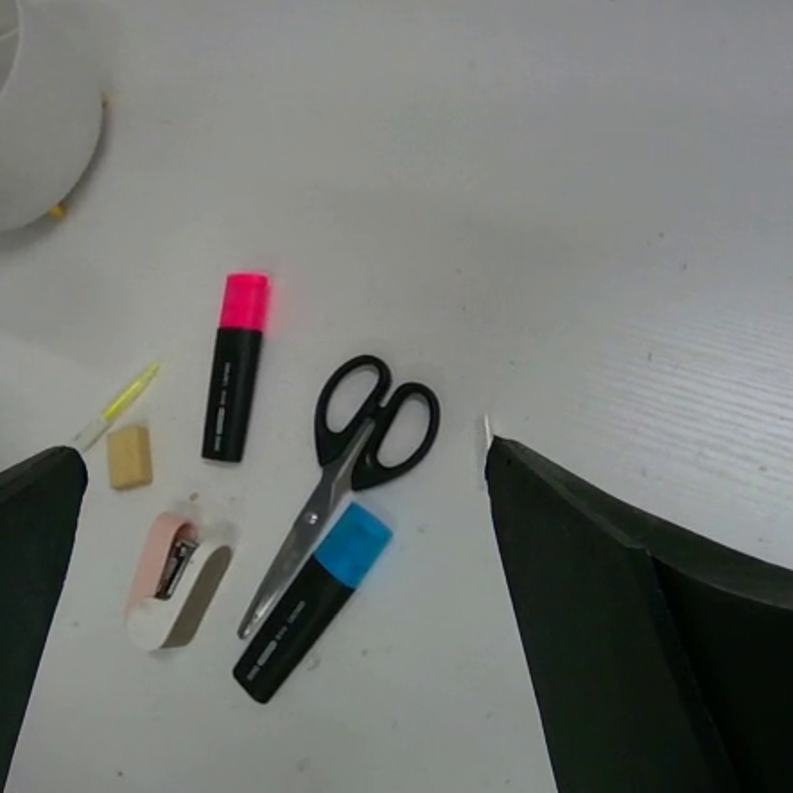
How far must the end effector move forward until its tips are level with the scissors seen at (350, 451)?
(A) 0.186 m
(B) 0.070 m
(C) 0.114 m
(C)
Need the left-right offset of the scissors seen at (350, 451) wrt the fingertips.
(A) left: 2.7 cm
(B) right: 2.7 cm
(B)
